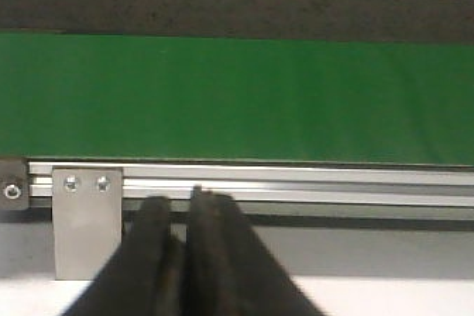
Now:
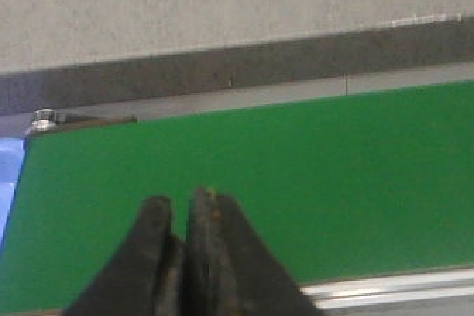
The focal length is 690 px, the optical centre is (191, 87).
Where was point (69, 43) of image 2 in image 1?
out of view
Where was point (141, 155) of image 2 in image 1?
[67, 58]
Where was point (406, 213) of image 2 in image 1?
[331, 125]
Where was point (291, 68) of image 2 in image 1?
[229, 19]
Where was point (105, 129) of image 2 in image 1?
[32, 34]
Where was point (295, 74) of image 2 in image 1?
[233, 26]
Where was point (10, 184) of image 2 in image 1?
out of view
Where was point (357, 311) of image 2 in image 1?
[271, 205]
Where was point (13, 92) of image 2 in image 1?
out of view
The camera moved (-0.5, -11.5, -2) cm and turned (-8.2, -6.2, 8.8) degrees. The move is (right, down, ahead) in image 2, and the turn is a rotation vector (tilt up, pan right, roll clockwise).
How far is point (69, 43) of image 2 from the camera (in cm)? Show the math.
Match in image 1: out of view, so can't triangulate
Depth by eye ≈ 53.1 cm
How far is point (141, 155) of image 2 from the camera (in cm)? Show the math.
Match in image 1: (67, 58)
Lens distortion: small
Without the rotation = (67, 58) rotated by (8.2, 6.2, -8.8) degrees = (131, -27)
Parallax in y = -27 − 155 = -182 px
Pixels from centre = -27 − 87 = -114 px
Depth = (focal length × move down − pixels from centre × move ahead) ÷ parallax = (690 × (-11.5) − (-114) × (-2)) ÷ (-182) = (-7935 − 228) ÷ (-182) = -8163 ÷ (-182) = 44.9 cm
